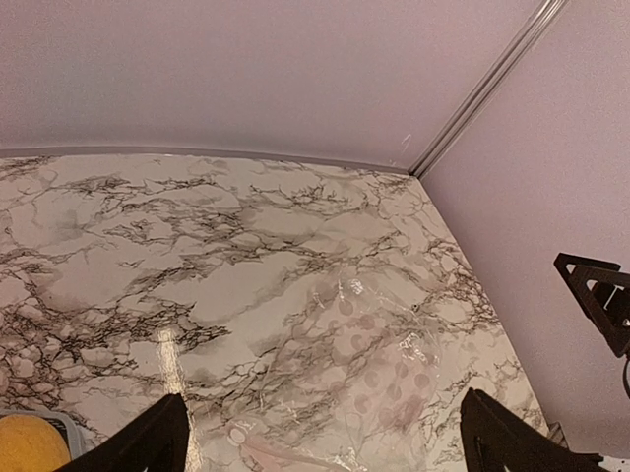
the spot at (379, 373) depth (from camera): 0.44 m
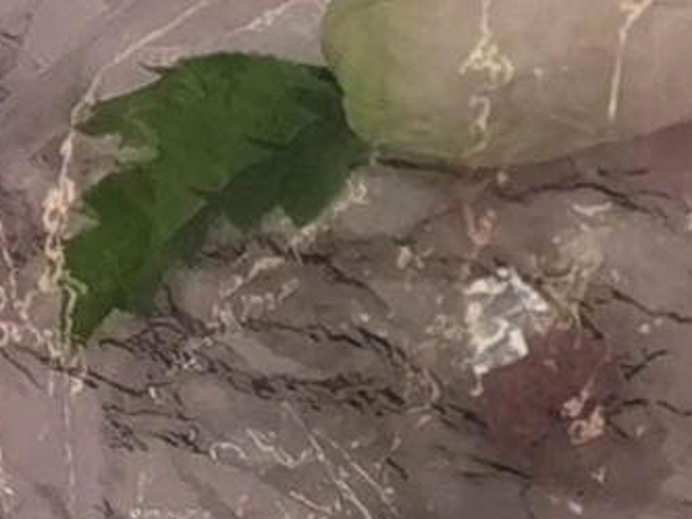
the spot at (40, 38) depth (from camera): 0.17 m
